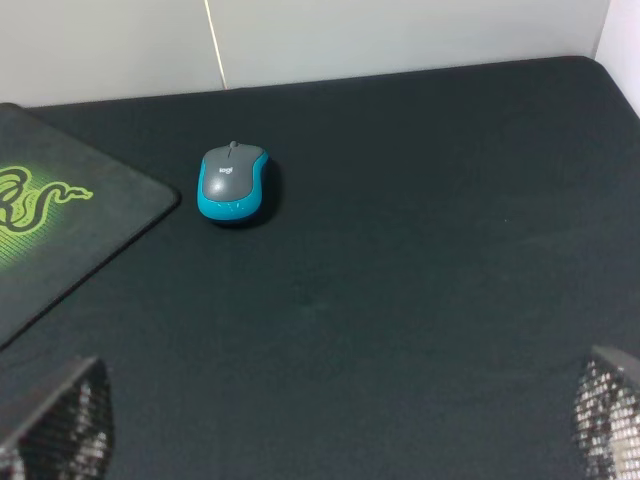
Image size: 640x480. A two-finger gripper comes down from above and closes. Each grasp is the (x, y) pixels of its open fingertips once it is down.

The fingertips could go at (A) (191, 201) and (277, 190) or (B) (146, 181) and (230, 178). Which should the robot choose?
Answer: A

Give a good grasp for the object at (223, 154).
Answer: [[191, 189], [279, 187]]

